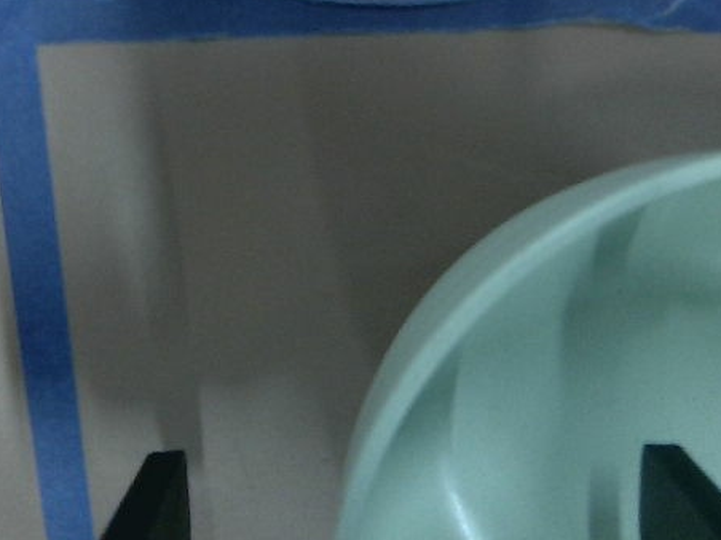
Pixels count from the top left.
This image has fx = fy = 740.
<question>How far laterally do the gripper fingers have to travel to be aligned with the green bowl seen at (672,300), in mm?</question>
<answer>56 mm to the right</answer>
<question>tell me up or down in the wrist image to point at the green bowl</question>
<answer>up</answer>
